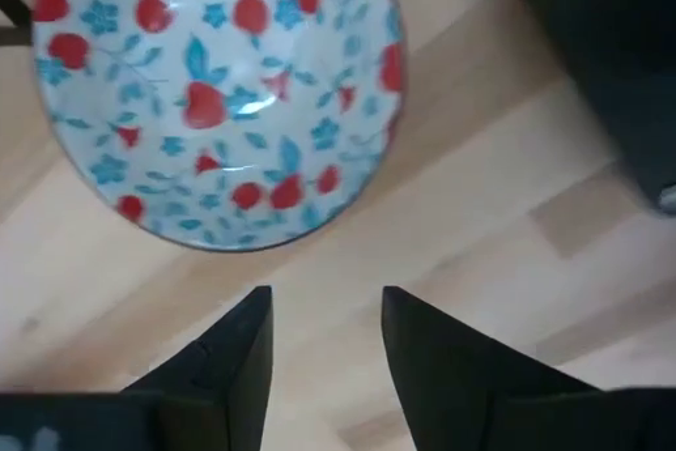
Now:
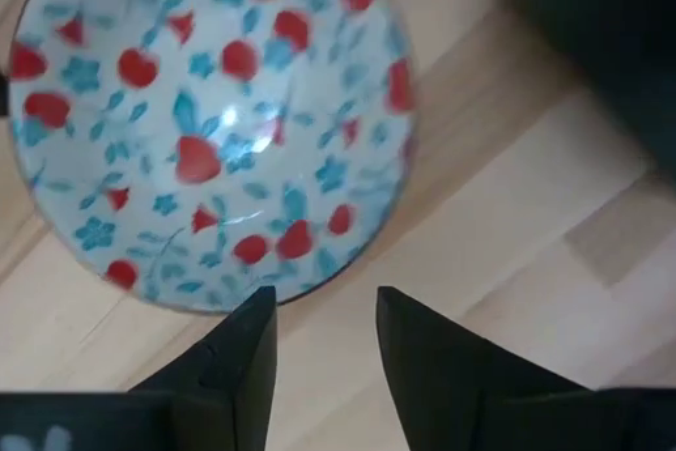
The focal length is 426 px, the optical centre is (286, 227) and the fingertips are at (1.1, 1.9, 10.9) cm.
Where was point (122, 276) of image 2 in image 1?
[129, 211]
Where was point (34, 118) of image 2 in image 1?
[57, 58]
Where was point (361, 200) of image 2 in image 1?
[348, 163]
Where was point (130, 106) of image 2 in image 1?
[144, 50]
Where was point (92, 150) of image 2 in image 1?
[107, 91]
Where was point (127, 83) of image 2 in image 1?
[143, 27]
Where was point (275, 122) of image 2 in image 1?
[279, 78]
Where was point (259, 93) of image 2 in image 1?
[267, 48]
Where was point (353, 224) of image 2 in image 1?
[339, 184]
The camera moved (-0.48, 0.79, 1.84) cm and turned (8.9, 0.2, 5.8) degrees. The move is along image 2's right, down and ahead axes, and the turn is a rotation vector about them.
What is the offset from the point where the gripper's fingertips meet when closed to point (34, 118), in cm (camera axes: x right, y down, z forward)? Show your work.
Same point in image 1: (57, 58)
Lens distortion: small
Without the rotation = (57, 58) rotated by (-8.9, -0.2, -5.8) degrees = (53, 153)
Shift in y = 153 - 118 = 35 px
Pixels from centre = 153 - 227 = -74 px
Depth = (focal length × move down - pixels from centre × move ahead) / shift = (426 × 0.79 - (-74) × 1.84) / 35 = (336.54 - (-136.16)) / 35 = 472.7 / 35 = 13.5 cm
Right of the camera = (x - centre x) × depth / focal length = (34 - 286) × 13.5 / 426 = -8.0 cm
Down from the camera = (y - centre y) × depth / focal length = (118 - 227) × 13.5 / 426 = -3.5 cm
Offset = (right, down, depth) - fingertips = (-8.0, -3.5, 13.5) - (1.1, 1.9, 10.9) = (-9.1, -5.4, 2.6) cm
If I closed now, would that point be between the fingertips? no
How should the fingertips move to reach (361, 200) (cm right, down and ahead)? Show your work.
Same point in image 1: (348, 163)
Lens distortion: small
Without the rotation = (348, 163) rotated by (-8.9, -0.2, -5.8) degrees = (342, 224)
Shift in y = 224 - 200 = 24 px
Pixels from centre = 224 - 227 = -3 px
Depth = (focal length × move down - pixels from centre × move ahead) / shift = (426 × 0.79 - (-3) × 1.84) / 24 = (336.54 - (-5.52)) / 24 = 342.06 / 24 = 14.3 cm
Right of the camera = (x - centre x) × depth / focal length = (361 - 286) × 14.3 / 426 = 2.5 cm
Down from the camera = (y - centre y) × depth / focal length = (200 - 227) × 14.3 / 426 = -0.9 cm
Offset = (right, down, depth) - fingertips = (2.5, -0.9, 14.3) - (1.1, 1.9, 10.9) = (1.4, -2.8, 3.4) cm
If I closed now, would that point be between the fingertips? no
